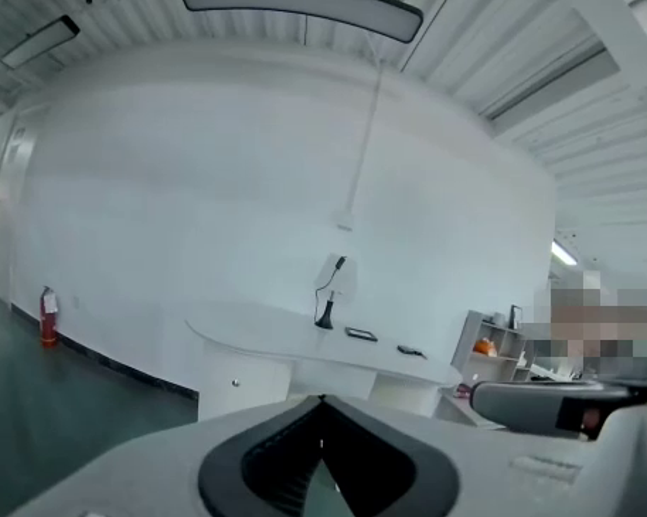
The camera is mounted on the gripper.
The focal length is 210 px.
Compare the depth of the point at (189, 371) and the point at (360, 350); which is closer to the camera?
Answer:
point at (360, 350)
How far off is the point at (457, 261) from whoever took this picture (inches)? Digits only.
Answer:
53.1
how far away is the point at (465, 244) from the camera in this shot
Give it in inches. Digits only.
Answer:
53.5
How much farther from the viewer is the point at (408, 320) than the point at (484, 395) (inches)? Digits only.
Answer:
46.8
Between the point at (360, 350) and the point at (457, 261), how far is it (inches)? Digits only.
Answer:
39.9
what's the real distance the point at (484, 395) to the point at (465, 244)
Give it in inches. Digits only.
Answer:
61.1
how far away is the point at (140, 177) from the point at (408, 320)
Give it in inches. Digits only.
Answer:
77.5
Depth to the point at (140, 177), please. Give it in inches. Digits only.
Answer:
44.1
